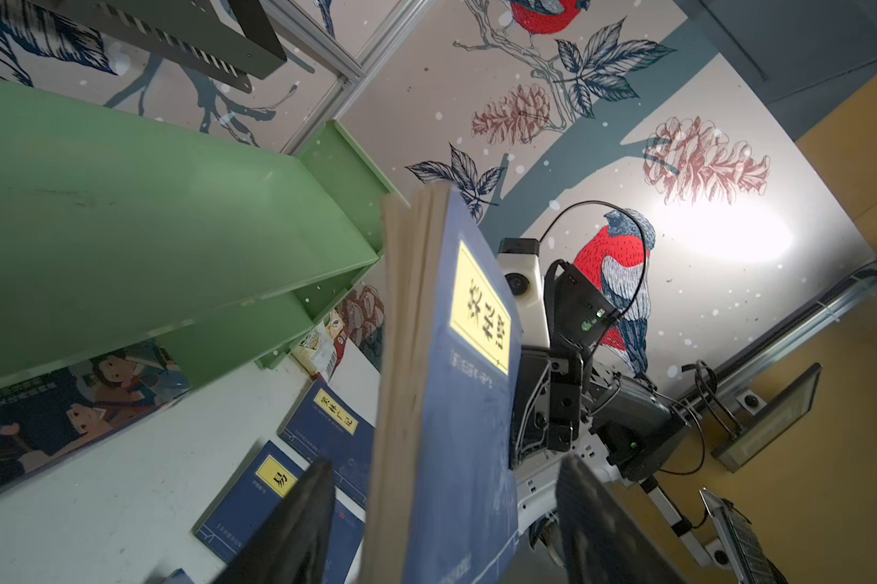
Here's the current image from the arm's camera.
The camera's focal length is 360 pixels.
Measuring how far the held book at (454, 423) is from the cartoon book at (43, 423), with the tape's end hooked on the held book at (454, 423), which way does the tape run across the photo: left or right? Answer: left
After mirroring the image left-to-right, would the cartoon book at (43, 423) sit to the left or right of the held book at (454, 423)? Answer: right
